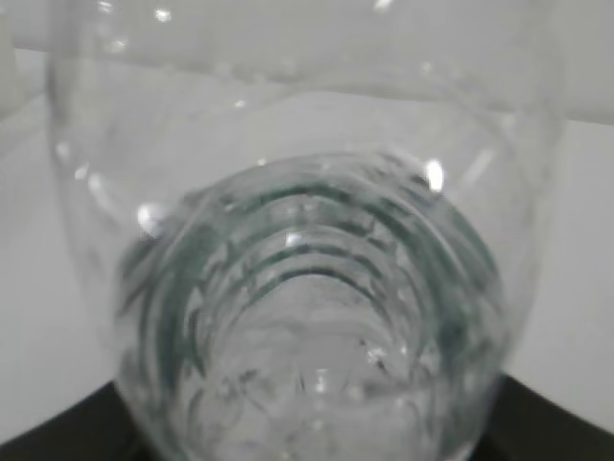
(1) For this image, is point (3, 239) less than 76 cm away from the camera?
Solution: Yes
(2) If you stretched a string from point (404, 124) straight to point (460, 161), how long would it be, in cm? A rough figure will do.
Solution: 8 cm
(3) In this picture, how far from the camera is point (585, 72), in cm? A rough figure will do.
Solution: 42 cm
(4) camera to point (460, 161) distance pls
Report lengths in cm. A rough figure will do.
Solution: 39 cm
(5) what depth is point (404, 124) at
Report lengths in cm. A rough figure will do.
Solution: 45 cm
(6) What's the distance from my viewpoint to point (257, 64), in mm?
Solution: 520 mm
